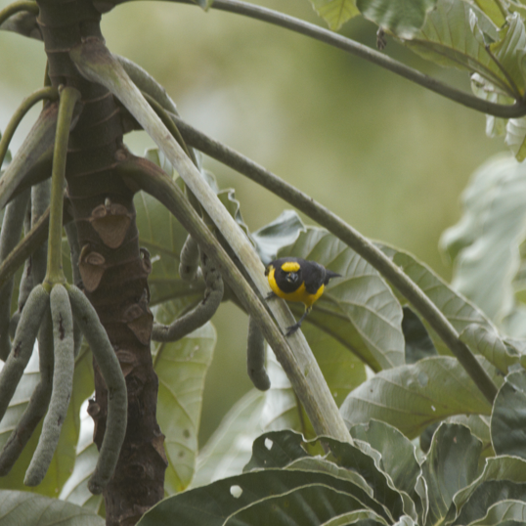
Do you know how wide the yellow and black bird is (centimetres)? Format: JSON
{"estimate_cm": 5.1}
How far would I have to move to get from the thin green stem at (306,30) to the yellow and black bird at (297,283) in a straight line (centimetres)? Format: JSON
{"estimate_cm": 21.0}
